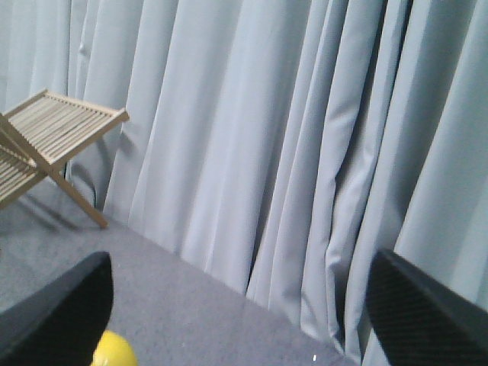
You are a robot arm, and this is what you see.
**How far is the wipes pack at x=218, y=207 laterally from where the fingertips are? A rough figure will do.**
I don't see any wipes pack in this image.

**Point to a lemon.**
x=115, y=350

